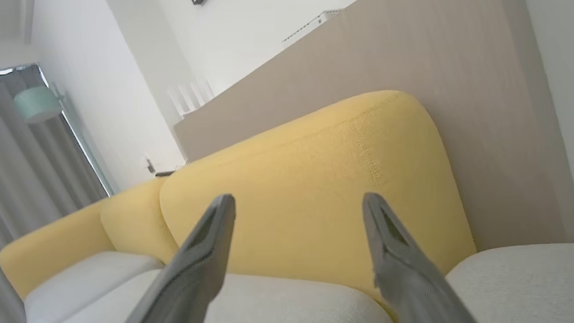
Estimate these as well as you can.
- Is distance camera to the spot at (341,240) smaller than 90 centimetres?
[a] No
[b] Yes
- [b] Yes
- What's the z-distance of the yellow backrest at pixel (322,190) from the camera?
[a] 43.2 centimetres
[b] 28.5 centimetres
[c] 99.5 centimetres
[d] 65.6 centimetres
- [d] 65.6 centimetres
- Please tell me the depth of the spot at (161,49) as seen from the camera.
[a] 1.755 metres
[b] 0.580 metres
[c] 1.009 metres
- [a] 1.755 metres
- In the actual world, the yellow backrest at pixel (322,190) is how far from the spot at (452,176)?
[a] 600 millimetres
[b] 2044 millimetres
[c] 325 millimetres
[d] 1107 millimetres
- [c] 325 millimetres
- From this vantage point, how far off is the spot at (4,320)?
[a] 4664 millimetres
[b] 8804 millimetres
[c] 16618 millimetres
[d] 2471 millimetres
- [d] 2471 millimetres
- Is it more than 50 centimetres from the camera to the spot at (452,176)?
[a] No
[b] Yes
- [b] Yes
